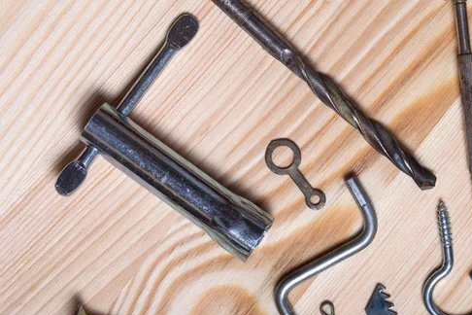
In the real world, how wide is the screw thread at 445,226? I need it in centimeters. 0.5 cm.
Can u tell how long the screw thread at 445,226 is
I need it in centimeters. 1.8 cm.
